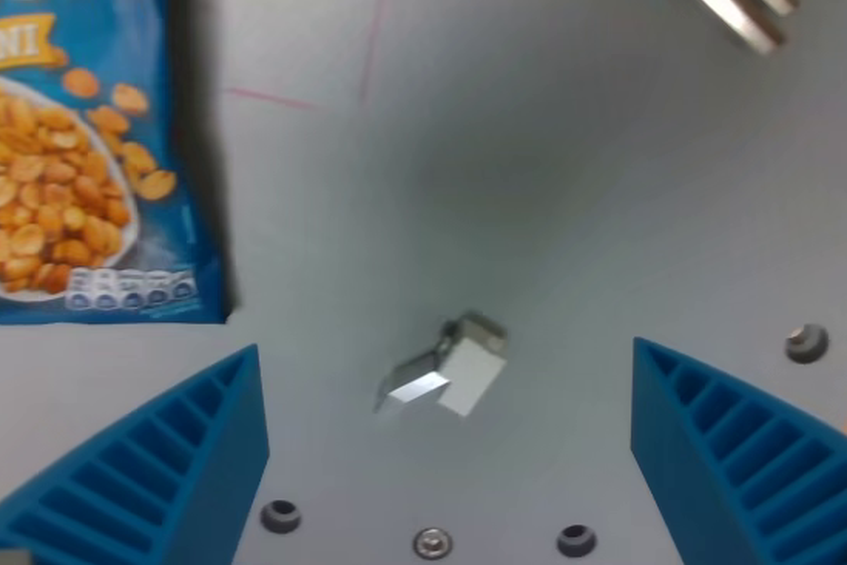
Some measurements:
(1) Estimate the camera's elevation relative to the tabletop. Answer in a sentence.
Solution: The camera is at 13.9 inches.
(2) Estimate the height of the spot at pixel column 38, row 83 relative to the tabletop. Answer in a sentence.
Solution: It's 1.5 inches up.
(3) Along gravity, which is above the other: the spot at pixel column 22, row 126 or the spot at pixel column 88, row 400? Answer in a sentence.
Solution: The spot at pixel column 22, row 126 is higher.
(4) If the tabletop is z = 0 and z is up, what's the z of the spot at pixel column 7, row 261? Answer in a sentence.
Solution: It's 0.9 inches up.
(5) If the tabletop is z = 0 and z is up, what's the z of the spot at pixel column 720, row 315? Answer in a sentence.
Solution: Its height is 0.0 inches.
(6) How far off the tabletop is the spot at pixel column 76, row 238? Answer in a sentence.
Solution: It's 1.0 inches up.
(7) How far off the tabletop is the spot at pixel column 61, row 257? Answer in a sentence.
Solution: Its height is 1.0 inches.
